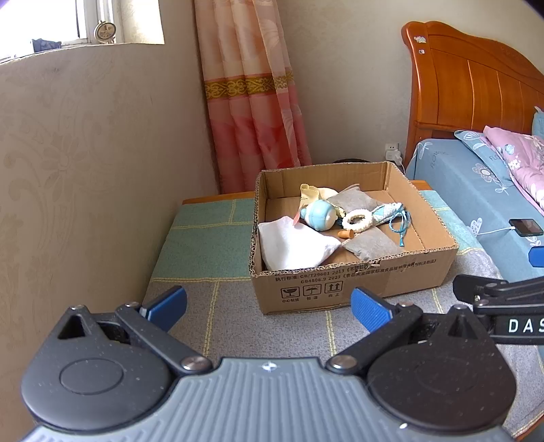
Question: Tell me the depth offset from the surface at (77, 184) to the surface at (381, 30). No need to be exact. Spell it out.
Answer: twenty-five inches

Question: From where this photo was taken, how far away is the surface at (277, 66)? No need to be exact. Spell it out.
Answer: twenty-nine inches

Question: How far does the camera sit from the surface at (368, 120)? No need to be exact. Spell it out.
Answer: forty-six inches

